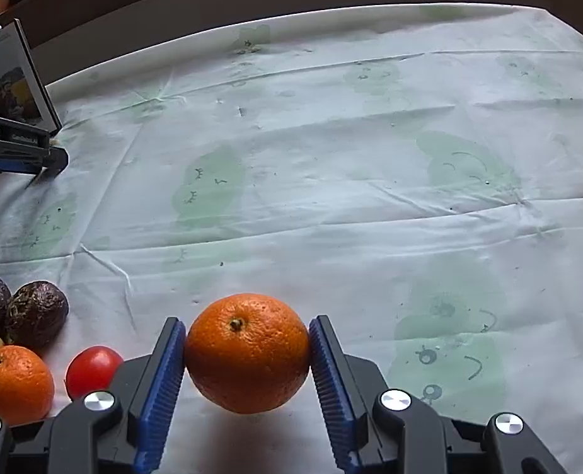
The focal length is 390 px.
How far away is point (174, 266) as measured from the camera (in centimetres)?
18.9

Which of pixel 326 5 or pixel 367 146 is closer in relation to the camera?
pixel 367 146

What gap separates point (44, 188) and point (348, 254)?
258 mm

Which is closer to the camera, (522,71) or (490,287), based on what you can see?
(490,287)

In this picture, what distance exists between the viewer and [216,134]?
0.267 metres

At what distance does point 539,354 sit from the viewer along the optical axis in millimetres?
122

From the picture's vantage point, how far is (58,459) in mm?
52

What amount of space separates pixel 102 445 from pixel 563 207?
212mm

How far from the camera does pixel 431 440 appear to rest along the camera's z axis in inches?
2.59

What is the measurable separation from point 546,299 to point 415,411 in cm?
10.2

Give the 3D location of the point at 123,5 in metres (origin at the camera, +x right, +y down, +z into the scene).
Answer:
(-0.311, -0.448, 0.597)

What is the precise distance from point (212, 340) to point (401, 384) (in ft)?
0.232

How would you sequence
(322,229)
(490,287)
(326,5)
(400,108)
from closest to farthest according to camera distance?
(490,287) → (322,229) → (400,108) → (326,5)

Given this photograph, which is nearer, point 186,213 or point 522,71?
point 186,213

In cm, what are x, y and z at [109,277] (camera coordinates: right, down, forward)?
(-9.8, 2.3, 19.2)

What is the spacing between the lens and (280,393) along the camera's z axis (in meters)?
0.108

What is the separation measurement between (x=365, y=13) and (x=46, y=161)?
348 mm

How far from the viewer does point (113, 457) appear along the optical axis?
0.059 m

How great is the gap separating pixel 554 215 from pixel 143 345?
207 mm

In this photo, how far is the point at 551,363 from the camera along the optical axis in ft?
0.386

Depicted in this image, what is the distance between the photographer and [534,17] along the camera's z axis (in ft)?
1.101

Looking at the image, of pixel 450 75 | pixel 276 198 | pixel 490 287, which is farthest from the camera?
pixel 450 75

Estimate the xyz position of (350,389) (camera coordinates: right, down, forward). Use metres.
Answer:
(0.014, 0.035, 0.084)
